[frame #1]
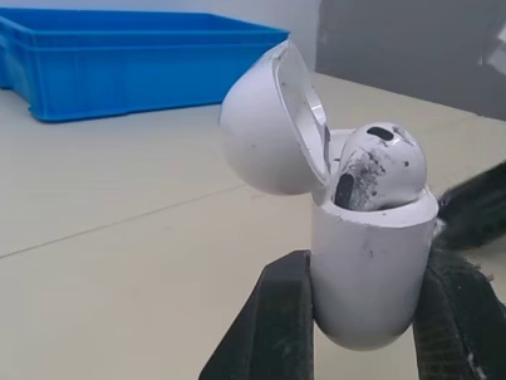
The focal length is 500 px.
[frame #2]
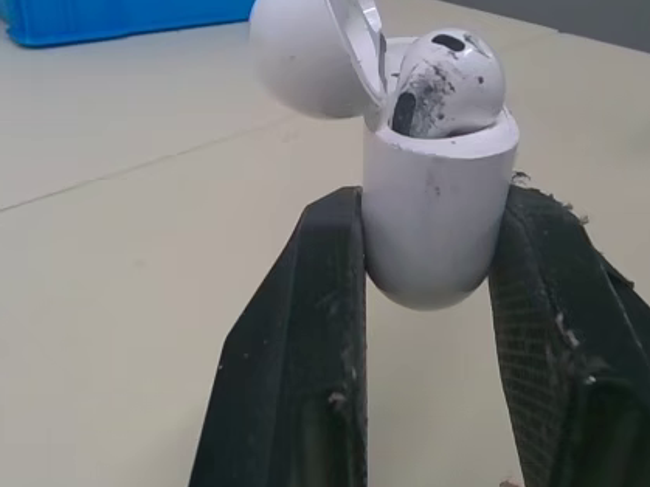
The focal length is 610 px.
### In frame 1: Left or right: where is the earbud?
Right

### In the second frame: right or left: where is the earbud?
Right

